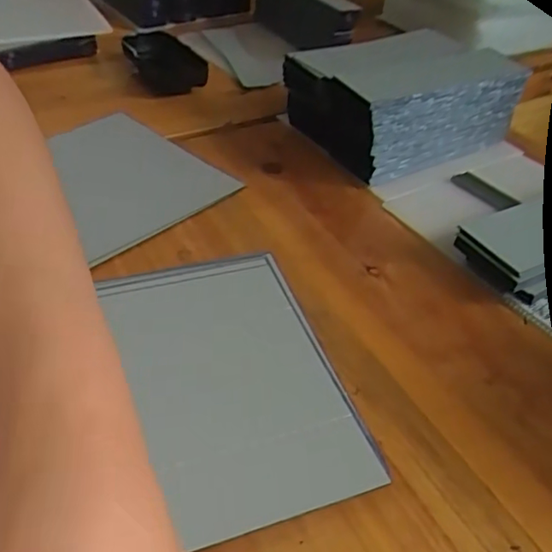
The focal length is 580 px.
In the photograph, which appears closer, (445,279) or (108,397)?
(108,397)

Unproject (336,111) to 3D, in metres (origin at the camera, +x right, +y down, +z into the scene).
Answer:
(0.048, -0.131, 0.460)

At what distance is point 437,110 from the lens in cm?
44.1

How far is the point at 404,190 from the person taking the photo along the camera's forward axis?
1.485ft

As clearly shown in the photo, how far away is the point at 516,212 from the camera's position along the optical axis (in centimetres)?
39.4

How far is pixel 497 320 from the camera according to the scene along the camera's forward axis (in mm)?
351

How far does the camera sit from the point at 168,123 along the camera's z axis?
0.51 m

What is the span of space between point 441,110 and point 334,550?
330 millimetres

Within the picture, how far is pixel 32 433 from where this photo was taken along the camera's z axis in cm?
13.4

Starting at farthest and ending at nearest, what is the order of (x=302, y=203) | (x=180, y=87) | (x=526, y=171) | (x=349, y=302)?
1. (x=180, y=87)
2. (x=526, y=171)
3. (x=302, y=203)
4. (x=349, y=302)

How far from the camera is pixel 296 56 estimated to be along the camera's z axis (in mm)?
475

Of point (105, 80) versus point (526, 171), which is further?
point (105, 80)

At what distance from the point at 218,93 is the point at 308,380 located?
1.001 ft

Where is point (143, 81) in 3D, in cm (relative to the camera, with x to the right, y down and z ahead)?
(-13.2, -19.3, 57.4)

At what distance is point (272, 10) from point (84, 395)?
0.69m

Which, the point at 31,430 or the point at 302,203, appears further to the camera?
the point at 302,203

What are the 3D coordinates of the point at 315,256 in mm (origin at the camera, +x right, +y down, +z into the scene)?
(26, -13, 384)

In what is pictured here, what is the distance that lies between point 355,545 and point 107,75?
516mm

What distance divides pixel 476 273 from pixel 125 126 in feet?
1.03

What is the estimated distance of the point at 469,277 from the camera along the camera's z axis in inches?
14.99

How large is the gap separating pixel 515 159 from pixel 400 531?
1.167ft

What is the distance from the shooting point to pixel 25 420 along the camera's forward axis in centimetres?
13.6

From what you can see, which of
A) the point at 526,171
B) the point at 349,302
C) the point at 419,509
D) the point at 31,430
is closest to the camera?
the point at 31,430
